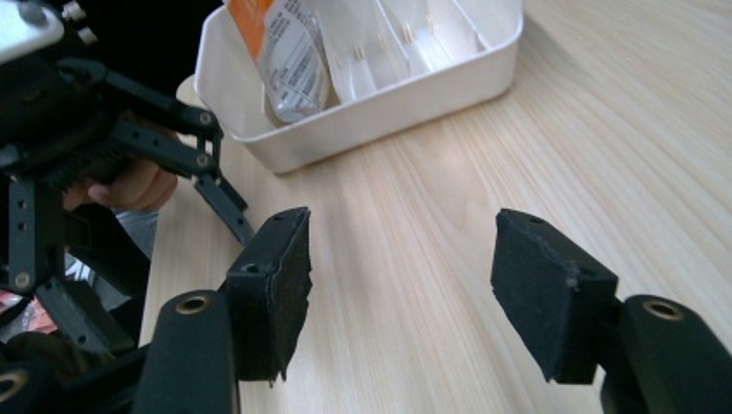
How much greater is the camera distance to the pouch at (289,59) than to point (225,188)?
[A] 2.4cm [B] 1.2cm [C] 9.6cm [D] 4.8cm
Answer:
C
What's the distance from my viewpoint to the bin at (389,111)?
[A] 131.7cm [B] 27.8cm [C] 60.5cm [D] 12.7cm
Answer:
B
depth of point (413,123)
[A] 14.9cm [B] 29.6cm
Answer:
B
For this image, determine the depth of point (651,218).
[A] 41.3cm [B] 21.0cm [C] 81.0cm [D] 10.7cm
Answer:
B
what depth is point (263,47) at
[A] 26.8cm [B] 12.4cm
Answer:
A
need distance the bin at (389,111) to the pouch at (289,59)
[A] 4.6cm [B] 1.4cm [C] 2.6cm [D] 8.3cm
Answer:
D
How much depth separates point (249,335) from point (373,147)?
[A] 50.5cm [B] 73.9cm [C] 23.6cm [D] 34.5cm
Answer:
C
